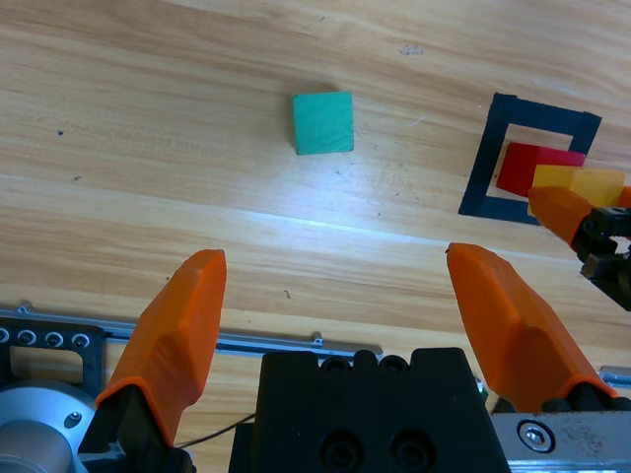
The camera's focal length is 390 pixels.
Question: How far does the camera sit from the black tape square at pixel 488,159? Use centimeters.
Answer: 32.9

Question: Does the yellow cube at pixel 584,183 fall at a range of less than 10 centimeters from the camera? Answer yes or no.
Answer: no

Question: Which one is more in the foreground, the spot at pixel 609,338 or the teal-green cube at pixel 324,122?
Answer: teal-green cube at pixel 324,122

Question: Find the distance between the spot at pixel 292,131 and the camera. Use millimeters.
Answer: 304

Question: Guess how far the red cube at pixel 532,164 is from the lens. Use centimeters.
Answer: 29.8

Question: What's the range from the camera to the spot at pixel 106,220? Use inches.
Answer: 12.2

